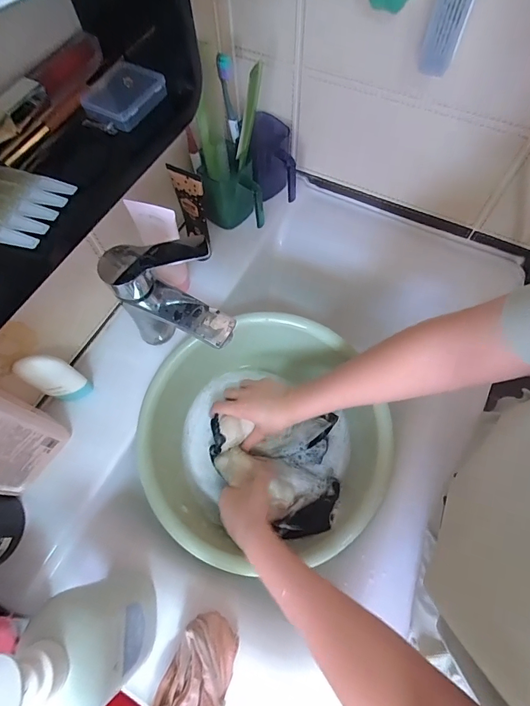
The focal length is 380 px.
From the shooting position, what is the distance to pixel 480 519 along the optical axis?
305 millimetres

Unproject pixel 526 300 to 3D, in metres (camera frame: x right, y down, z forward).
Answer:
(0.192, -0.038, 0.282)

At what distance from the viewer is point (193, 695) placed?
0.349m

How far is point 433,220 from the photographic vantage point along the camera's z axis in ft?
1.962

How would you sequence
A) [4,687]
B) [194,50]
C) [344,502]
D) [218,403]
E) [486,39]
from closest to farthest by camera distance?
[4,687]
[194,50]
[486,39]
[344,502]
[218,403]

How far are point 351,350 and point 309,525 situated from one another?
0.740ft

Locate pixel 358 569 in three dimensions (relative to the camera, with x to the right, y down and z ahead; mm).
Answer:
(105, 244, 432)

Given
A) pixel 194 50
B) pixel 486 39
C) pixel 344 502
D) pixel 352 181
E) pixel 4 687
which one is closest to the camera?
pixel 4 687

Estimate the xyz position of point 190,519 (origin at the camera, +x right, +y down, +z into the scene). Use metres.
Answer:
(-0.093, 0.208, 0.479)

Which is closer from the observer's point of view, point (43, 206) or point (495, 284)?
point (43, 206)

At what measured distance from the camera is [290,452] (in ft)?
1.830

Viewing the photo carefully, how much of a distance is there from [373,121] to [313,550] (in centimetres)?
55.6

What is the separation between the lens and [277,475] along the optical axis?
0.525 meters

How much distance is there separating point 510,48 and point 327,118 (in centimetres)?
22.5

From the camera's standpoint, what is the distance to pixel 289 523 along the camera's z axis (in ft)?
1.584

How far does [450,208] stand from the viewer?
0.569 m

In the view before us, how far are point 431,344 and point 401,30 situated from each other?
0.368 meters

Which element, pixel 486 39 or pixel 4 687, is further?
pixel 486 39

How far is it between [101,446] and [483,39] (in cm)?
60.5

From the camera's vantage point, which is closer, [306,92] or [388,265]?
[306,92]

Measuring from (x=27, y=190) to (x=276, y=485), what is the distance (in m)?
0.420

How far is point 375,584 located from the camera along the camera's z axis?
0.421 metres

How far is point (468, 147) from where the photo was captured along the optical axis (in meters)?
0.484
